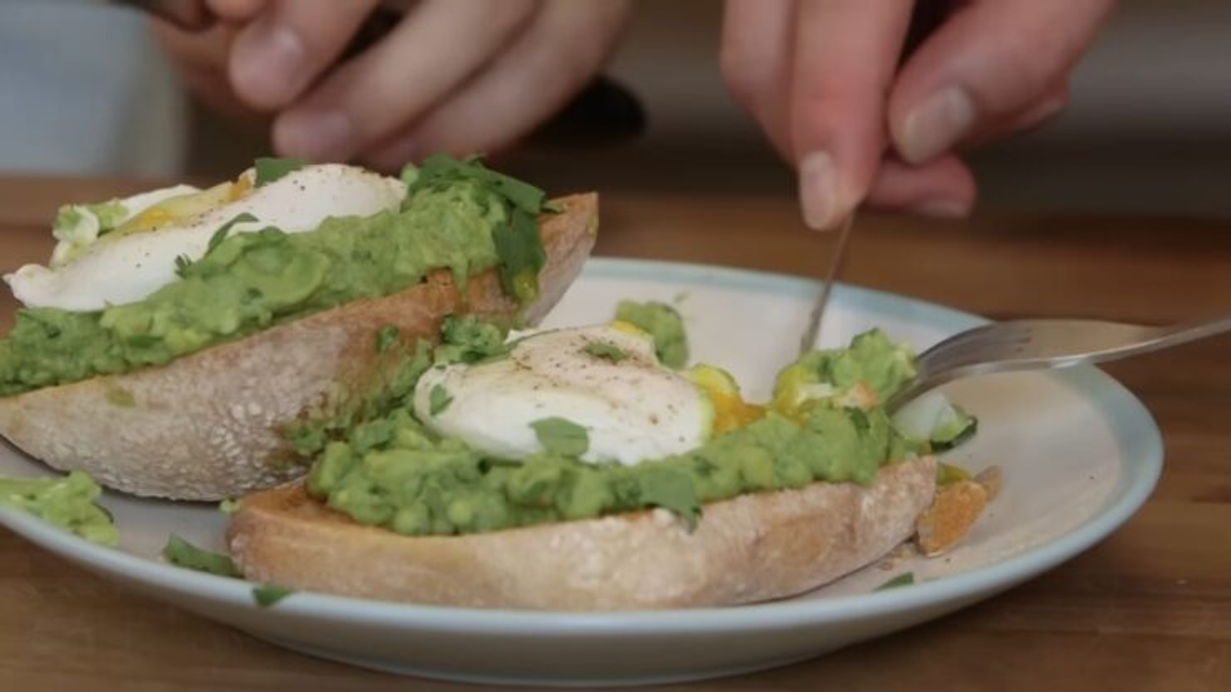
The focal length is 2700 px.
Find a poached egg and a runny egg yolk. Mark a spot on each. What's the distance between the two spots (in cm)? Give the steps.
Poached egg: pixel (185, 230), depth ≈ 52.3 cm
Runny egg yolk: pixel (187, 205), depth ≈ 54.6 cm
Offset across the image ≈ 0.7 cm
Depth offset = 54.6 - 52.3 = 2.3 cm
Distance = sqrt(offset across the image^2 + depth offset^2) = sqrt(0.7^2 + 2.3^2) = 2.4 cm
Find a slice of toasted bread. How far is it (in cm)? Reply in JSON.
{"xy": [593, 548], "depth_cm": 46.0}
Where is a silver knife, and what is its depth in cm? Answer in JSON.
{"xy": [827, 286], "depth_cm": 64.1}
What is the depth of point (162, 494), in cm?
52.9
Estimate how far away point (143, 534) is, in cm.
52.0
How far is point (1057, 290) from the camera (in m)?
0.728
